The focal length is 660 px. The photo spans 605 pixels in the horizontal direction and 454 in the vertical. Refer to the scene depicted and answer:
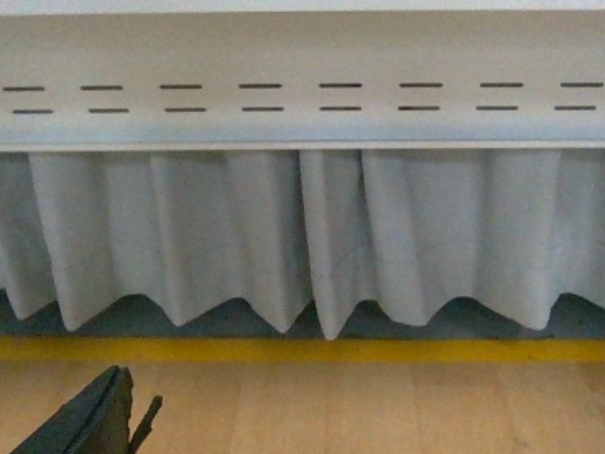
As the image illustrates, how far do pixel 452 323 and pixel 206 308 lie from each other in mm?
372

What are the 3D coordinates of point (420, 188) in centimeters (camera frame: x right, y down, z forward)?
(16.5, -5.4, 91.4)

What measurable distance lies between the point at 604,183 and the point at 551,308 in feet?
0.744

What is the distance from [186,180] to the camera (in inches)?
34.71

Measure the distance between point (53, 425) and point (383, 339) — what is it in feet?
2.976

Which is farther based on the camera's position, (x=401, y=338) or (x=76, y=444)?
(x=401, y=338)

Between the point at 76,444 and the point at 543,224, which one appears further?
the point at 543,224

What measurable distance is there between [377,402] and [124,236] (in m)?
0.434

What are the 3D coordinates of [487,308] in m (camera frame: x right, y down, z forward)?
(0.289, 0.127, 1.018)

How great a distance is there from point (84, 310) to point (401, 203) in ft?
1.573

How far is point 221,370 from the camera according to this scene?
0.925 meters

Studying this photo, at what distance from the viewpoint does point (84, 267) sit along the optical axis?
93.7 cm

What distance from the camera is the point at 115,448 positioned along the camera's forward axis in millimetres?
93

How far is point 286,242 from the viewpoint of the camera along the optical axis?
2.913 feet

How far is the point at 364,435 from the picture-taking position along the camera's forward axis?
0.830 metres

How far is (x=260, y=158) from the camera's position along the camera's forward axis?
0.809 m

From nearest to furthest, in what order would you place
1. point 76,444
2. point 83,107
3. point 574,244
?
point 76,444 → point 83,107 → point 574,244

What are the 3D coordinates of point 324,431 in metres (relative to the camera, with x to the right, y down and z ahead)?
(0.028, 0.261, 0.834)

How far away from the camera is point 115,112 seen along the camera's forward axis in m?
0.790

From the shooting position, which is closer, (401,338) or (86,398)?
(86,398)

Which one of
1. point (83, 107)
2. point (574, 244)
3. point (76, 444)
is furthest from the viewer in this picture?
point (574, 244)

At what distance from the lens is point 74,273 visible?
3.035ft

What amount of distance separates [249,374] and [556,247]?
1.593 feet
